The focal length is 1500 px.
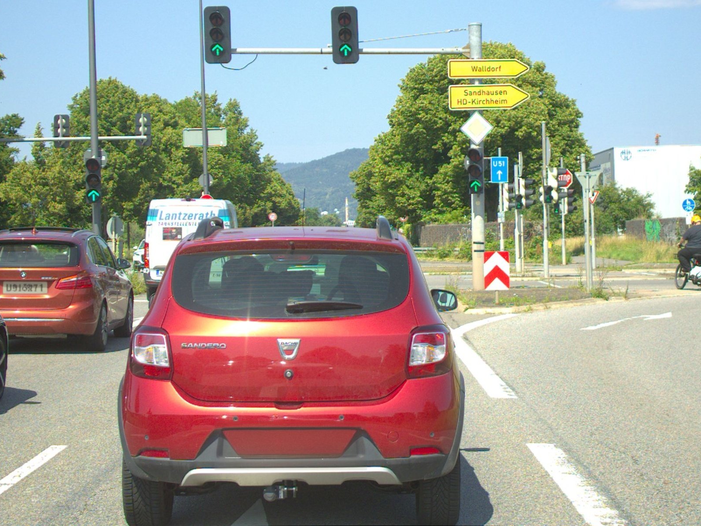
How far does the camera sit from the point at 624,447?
10713mm

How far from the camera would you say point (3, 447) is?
1073 centimetres

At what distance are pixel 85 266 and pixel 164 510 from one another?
11480 mm

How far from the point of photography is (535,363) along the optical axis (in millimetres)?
17583

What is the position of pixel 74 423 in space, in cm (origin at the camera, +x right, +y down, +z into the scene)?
(-224, 129, 1220)

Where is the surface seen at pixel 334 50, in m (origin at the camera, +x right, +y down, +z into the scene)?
(-0.40, -5.24, 37.25)

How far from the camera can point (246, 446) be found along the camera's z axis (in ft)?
22.2

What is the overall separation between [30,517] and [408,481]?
7.70 ft

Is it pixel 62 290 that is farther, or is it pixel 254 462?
pixel 62 290

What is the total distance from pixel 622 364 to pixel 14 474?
9.48 metres

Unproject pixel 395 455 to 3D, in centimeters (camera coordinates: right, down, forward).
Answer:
(21, 90, 705)

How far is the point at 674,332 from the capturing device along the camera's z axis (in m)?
22.8

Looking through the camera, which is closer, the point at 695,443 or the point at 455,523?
the point at 455,523

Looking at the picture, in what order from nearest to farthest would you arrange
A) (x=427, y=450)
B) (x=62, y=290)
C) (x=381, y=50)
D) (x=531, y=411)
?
(x=427, y=450) → (x=531, y=411) → (x=62, y=290) → (x=381, y=50)

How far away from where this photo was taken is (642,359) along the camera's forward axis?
17919mm

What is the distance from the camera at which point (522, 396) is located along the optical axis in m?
13.9

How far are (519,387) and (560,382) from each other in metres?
0.60

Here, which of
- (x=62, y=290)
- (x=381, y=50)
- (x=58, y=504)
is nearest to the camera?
(x=58, y=504)

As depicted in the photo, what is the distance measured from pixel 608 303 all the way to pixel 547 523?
76.9 feet

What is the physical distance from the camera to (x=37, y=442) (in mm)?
10953

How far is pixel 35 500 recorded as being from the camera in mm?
8587

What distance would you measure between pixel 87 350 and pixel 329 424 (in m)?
12.5

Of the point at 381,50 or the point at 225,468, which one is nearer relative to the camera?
the point at 225,468
